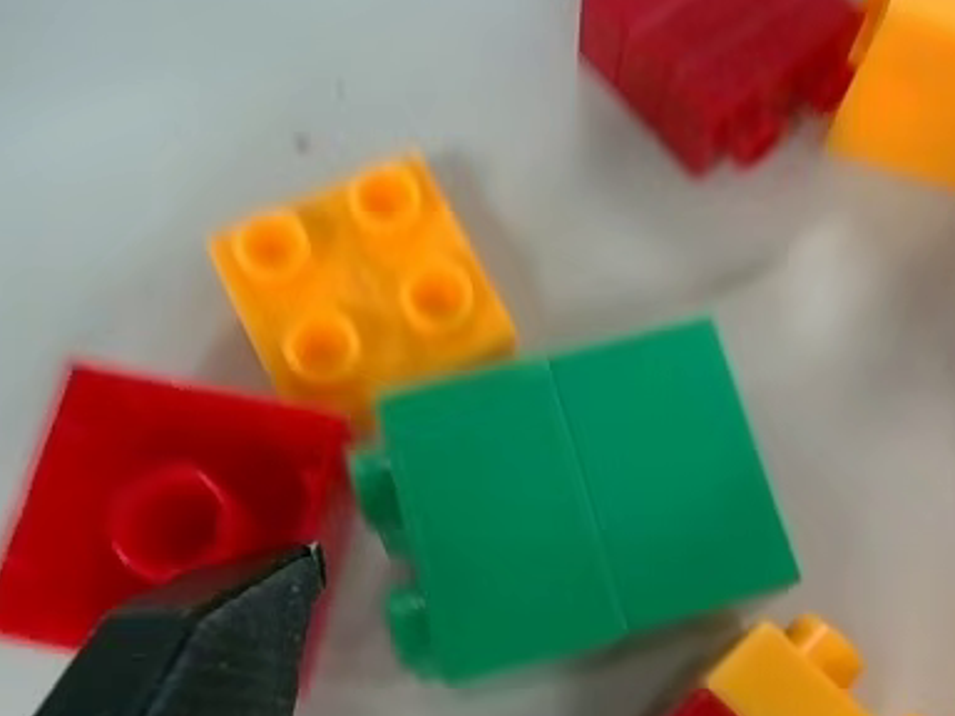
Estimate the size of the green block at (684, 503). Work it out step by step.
True size ≈ 3.3 cm
Opposite edges: (635, 336), (715, 607)
Size in the image = √((715 − 635)² + (607 − 336)²) = 283 px
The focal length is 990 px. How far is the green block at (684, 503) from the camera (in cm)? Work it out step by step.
Distance = focal length × true size ÷ size in the image = 990 × 3.3 ÷ 283 = 11.5 cm
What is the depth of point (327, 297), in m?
0.123
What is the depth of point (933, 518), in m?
0.136
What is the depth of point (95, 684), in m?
0.067
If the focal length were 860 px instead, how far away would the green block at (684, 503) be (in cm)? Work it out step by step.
Distance = focal length × true size ÷ size in the image = 860 × 3.3 ÷ 283 = 10.0 cm
